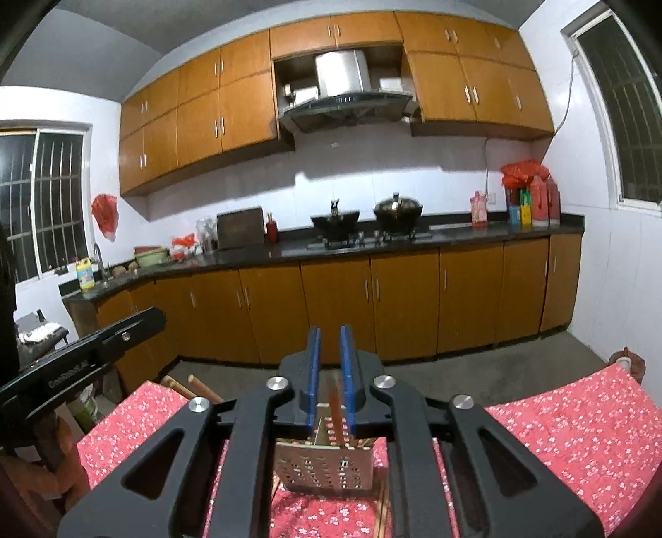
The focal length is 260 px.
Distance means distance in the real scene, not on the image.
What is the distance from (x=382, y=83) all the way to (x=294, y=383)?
83.69 inches

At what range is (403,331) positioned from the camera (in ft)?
4.62

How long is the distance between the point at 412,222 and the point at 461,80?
1061 mm

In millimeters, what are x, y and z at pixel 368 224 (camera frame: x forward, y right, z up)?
(1813, 272, 323)

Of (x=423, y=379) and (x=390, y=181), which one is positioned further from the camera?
(x=390, y=181)

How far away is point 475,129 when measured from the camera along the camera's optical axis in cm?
139.1

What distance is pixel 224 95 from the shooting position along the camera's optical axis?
1370 millimetres

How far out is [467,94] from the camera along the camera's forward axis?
1.19 m

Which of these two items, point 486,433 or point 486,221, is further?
point 486,221

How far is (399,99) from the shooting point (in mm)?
1219

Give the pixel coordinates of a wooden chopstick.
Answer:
(336,409)

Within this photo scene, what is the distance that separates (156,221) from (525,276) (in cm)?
308.0

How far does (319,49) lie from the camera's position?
124.0cm

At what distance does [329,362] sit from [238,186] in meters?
1.50

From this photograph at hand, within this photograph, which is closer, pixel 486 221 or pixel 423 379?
pixel 423 379

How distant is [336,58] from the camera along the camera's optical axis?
4.205ft

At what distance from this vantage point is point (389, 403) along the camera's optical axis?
6.6cm

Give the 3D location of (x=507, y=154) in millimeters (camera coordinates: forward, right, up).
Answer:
(1548, 1423, 919)
